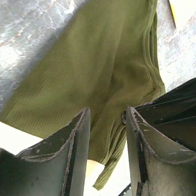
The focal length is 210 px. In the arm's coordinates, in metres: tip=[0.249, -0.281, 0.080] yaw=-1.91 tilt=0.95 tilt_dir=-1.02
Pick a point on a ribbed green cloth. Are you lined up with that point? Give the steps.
Ribbed green cloth: at (96, 53)
Spot straight below the gripper: (64, 96)
Gap right in the picture ≈ 0.039 m
Gap up in the picture ≈ 0.038 m
Picture right, in the arm's axes = (cos(yaw), sin(yaw)) = (cos(-1.91), sin(-1.91)) = (-0.333, -0.943)
Picture up, in the arm's axes = (-sin(yaw), cos(yaw)) = (0.943, -0.333)
Move = gap right × picture right + gap up × picture up = 0.039 × (-0.333, -0.943) + 0.038 × (0.943, -0.333) = (0.023, -0.049) m
New position = tip + move = (0.249, -0.281) + (0.023, -0.049) = (0.272, -0.330) m
Distance to move = √(0.023² + (-0.049)²) = 0.054 m
Lined up (within 0.02 m)? 0.054 ≥ 0.02, so no
